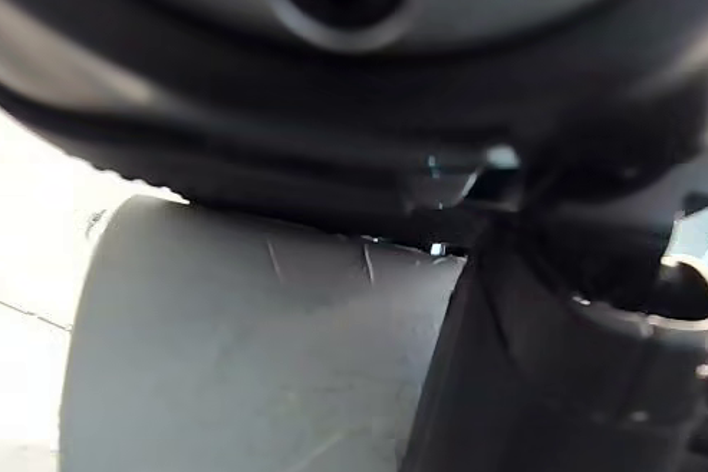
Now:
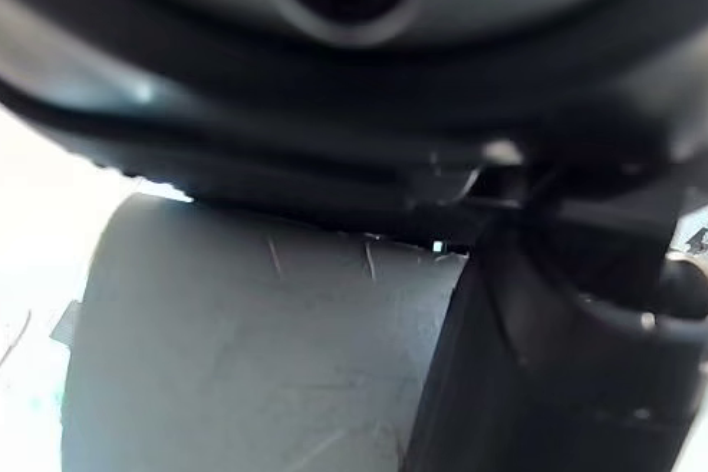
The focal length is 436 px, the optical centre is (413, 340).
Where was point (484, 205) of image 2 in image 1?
on the gripper
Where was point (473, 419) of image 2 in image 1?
on the gripper
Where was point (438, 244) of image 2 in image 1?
moved
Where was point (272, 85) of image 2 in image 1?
on the gripper
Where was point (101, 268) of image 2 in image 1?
on the gripper
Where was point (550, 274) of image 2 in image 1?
on the gripper
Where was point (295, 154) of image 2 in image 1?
on the gripper
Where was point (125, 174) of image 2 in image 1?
on the gripper
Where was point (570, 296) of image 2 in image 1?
on the gripper
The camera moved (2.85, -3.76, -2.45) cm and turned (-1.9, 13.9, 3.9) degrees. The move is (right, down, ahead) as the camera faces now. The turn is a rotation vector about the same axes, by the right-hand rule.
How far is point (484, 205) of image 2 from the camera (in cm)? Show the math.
Same point in image 1: it moves with the camera, so can't triangulate
Depth by eye ~ 6.1 cm
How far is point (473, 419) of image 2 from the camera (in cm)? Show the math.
Same point in image 1: it moves with the camera, so can't triangulate
Depth by eye ~ 6.1 cm
